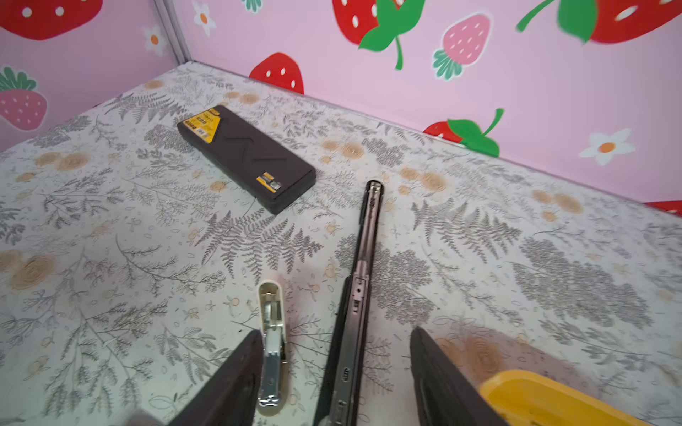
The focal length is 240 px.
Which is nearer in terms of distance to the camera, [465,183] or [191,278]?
[191,278]

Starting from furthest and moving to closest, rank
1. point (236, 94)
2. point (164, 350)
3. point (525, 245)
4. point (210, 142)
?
point (236, 94), point (210, 142), point (525, 245), point (164, 350)

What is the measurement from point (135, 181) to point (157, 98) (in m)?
0.23

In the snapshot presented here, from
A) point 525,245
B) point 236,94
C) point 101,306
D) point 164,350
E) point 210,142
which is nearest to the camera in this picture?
point 164,350

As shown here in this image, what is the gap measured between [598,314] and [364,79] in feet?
1.60

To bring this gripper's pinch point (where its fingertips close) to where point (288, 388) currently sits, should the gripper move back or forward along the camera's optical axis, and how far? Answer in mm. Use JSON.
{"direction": "forward", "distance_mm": 123}

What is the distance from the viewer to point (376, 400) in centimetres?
21.7

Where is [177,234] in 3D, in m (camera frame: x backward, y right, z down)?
(-0.306, -0.204, 0.033)

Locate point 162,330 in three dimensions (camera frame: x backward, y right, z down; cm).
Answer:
(-24.0, -17.5, 11.7)

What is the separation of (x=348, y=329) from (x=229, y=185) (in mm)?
260

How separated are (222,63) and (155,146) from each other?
32.3cm

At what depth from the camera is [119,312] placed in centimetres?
24.8

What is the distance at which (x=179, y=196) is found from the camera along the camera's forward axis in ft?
1.13

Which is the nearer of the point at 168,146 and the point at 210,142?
the point at 210,142

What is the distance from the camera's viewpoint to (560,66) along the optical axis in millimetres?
357

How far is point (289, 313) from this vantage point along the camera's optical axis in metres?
0.26

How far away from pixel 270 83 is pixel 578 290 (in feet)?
2.20

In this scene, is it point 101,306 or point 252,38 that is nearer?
point 101,306

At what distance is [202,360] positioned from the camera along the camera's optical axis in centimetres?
22.7

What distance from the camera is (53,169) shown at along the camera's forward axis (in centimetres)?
35.9

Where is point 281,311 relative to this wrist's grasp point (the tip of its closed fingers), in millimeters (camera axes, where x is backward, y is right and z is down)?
(-121, -49, 38)

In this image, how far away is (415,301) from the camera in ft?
0.90

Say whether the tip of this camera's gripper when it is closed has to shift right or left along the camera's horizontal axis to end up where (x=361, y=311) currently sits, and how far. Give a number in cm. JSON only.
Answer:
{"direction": "right", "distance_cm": 2.5}

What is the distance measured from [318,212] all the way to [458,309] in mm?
206

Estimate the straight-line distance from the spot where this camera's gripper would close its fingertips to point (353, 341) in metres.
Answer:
0.14

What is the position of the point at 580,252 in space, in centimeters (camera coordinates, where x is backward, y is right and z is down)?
(-32.8, 33.5, 5.9)

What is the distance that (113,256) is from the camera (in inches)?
11.13
